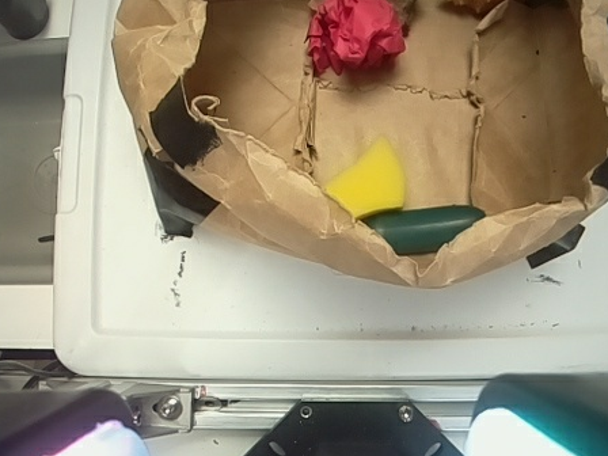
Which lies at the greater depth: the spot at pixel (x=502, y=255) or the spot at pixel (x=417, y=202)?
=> The spot at pixel (x=417, y=202) is more distant.
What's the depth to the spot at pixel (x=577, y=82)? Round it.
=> It's about 28 centimeters away.
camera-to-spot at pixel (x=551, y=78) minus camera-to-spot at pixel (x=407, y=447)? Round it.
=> Looks like 4 centimeters.
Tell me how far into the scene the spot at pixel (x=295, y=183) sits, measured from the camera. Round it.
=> That's 17 centimeters.
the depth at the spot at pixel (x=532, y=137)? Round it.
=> About 29 centimeters.
